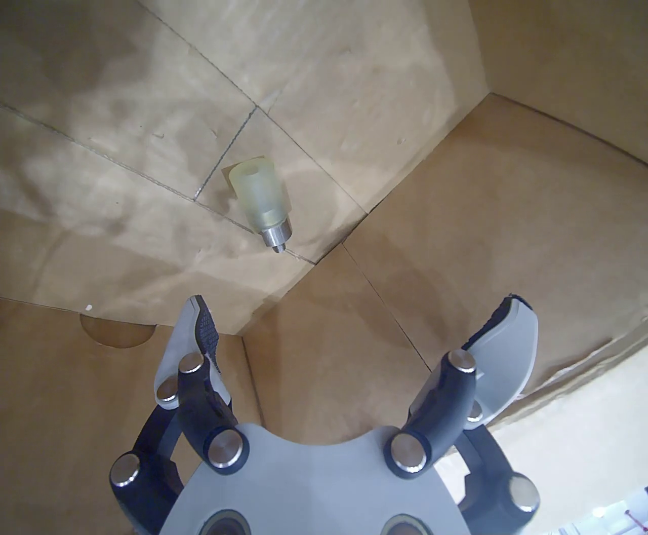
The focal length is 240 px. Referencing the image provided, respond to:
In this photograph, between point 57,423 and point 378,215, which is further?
point 378,215

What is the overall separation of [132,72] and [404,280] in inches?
6.80

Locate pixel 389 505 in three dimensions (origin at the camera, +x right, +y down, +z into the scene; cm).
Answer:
(1.5, 5.0, 5.0)

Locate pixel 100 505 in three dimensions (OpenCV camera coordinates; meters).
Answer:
(-0.094, 0.100, 0.094)

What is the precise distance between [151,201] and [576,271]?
0.214 metres

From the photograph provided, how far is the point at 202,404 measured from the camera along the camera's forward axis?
0.070 m

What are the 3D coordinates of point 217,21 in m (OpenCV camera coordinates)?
(-0.041, -0.100, 0.088)

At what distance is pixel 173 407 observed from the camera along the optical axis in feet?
0.254

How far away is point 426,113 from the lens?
0.489 ft

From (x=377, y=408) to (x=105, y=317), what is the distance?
0.653ft

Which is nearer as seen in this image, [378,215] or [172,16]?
[172,16]

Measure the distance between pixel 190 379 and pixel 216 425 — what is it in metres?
0.020

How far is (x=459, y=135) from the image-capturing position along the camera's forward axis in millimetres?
160

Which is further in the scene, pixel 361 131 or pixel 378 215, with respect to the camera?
pixel 378 215

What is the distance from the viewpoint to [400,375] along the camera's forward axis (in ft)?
0.473

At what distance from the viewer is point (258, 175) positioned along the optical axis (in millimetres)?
125

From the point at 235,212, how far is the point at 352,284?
97 mm

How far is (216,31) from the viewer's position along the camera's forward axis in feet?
0.296

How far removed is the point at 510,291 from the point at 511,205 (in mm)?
48

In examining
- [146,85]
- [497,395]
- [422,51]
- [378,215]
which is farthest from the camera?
[378,215]

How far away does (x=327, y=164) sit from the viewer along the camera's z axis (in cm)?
15.2

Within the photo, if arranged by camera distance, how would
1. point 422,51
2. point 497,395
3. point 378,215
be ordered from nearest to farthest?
point 497,395
point 422,51
point 378,215

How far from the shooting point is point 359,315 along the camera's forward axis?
17.3 cm
